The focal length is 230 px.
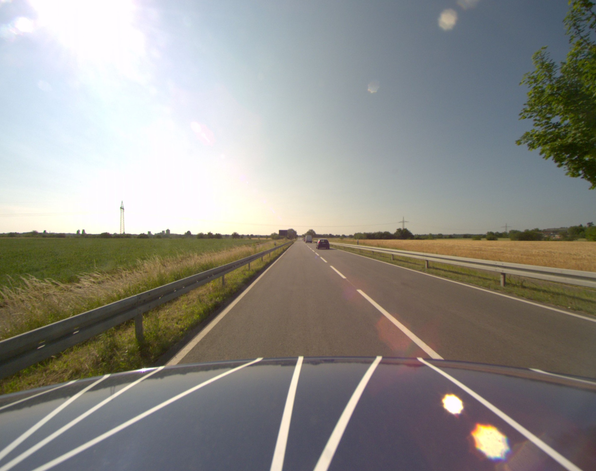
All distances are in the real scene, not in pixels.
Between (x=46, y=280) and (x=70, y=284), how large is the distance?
0.88m

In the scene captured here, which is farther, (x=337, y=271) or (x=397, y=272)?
(x=337, y=271)

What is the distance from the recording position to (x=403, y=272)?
10.5 m

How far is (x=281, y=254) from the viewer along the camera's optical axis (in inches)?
936

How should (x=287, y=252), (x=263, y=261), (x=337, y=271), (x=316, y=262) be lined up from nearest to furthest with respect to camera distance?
(x=337, y=271)
(x=316, y=262)
(x=263, y=261)
(x=287, y=252)

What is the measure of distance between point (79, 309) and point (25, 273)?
528 inches

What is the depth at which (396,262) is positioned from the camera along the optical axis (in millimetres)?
13802

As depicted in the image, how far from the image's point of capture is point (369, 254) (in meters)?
20.6

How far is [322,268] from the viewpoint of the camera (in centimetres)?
1248

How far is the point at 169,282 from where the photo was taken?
760 cm

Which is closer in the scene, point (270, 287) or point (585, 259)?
point (270, 287)

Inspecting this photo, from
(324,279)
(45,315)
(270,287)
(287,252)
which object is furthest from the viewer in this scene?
(287,252)

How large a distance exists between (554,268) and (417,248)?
1827cm

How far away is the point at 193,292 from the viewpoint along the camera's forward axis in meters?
5.29

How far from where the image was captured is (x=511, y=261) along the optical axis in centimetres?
1701

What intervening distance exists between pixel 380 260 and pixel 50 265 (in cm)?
2175

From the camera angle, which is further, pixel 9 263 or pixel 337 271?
pixel 9 263

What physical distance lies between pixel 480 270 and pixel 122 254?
28.1m

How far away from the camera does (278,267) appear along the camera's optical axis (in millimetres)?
13651

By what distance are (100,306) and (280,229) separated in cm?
6434

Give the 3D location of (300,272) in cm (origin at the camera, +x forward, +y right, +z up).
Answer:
(1125, 16, -181)

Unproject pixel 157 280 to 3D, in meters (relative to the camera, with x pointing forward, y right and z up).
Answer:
(7.25, -4.35, -1.39)

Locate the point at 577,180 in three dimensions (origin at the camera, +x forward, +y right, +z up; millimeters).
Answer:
(5514, 6777, 1332)
